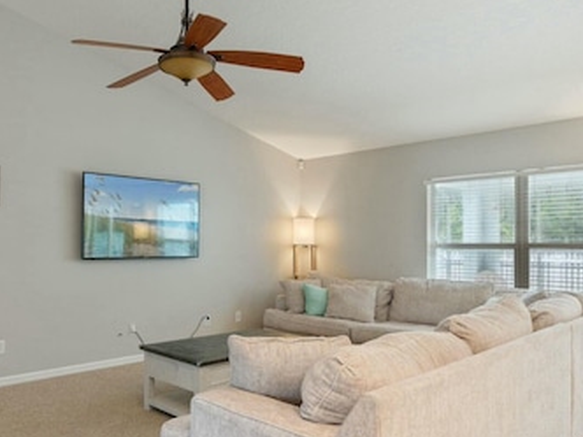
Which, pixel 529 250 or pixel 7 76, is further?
pixel 529 250

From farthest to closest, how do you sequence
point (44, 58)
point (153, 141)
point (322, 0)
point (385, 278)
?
point (385, 278)
point (153, 141)
point (44, 58)
point (322, 0)

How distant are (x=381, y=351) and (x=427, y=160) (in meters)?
4.72

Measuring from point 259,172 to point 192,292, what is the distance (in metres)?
1.91

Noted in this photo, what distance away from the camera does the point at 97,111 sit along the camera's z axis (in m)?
4.83

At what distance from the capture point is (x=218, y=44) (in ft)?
14.1

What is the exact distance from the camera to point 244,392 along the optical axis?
2067 millimetres

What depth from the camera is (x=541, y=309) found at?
3229mm

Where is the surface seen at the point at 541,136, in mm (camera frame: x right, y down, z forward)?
(2401, -785, 5646)

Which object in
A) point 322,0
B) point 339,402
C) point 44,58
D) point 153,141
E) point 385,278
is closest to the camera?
point 339,402

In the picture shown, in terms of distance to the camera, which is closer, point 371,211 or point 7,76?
point 7,76

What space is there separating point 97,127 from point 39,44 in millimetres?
897

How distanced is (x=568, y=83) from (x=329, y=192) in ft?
9.87

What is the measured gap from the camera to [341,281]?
6.09 meters

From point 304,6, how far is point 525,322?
254 cm

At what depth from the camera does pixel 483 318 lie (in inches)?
101

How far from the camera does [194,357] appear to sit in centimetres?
328

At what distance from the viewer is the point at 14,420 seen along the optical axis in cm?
313

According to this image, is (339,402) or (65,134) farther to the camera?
(65,134)

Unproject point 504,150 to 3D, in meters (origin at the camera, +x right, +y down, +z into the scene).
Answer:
(2.15, -0.68, 5.85)

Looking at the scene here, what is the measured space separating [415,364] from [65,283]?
3618 mm

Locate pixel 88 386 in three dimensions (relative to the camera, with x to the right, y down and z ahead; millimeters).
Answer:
(-1771, 1478, 4010)

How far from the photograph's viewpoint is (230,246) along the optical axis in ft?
20.4
